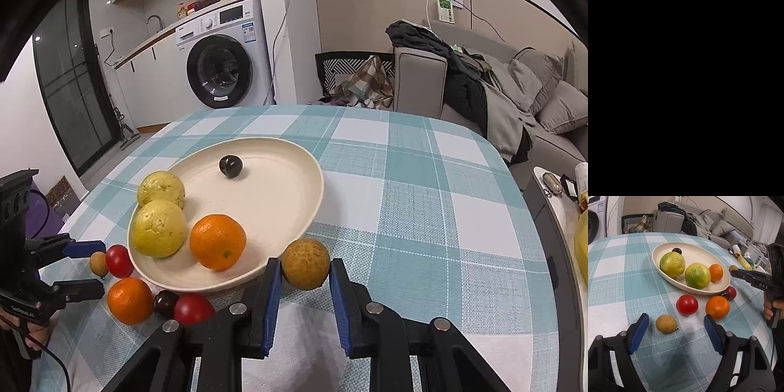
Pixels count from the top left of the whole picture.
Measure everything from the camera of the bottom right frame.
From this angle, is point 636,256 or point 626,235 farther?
point 626,235

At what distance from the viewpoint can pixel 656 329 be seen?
116 millimetres

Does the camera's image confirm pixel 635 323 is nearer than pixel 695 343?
Yes

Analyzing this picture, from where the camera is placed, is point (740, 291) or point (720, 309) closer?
point (720, 309)

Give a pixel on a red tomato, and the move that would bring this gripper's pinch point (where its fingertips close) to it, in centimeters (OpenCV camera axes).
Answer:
(687, 305), offset (1.6, -1.5, -0.7)

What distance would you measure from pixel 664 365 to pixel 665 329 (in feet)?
0.165

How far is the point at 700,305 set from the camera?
0.166 m

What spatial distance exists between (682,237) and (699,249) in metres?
0.176

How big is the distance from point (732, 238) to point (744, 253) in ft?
1.392

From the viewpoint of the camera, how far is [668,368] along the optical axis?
8.8 cm

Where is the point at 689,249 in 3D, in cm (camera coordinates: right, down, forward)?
(1.5, -14.1, 27.1)

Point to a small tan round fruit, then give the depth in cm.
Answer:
(666, 323), 10.3 cm

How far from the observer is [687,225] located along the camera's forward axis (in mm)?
794

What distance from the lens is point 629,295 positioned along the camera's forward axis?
13.1cm

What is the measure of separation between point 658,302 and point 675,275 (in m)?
0.054

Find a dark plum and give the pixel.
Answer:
(724, 295)

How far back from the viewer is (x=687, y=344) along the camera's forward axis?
0.116 metres

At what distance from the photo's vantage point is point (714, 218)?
99.4 centimetres

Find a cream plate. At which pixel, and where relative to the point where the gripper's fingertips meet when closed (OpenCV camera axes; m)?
(693, 250), offset (0.043, -0.169, 0.143)

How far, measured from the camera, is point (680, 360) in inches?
3.90

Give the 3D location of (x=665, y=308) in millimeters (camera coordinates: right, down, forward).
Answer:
(-32, 23, 140)
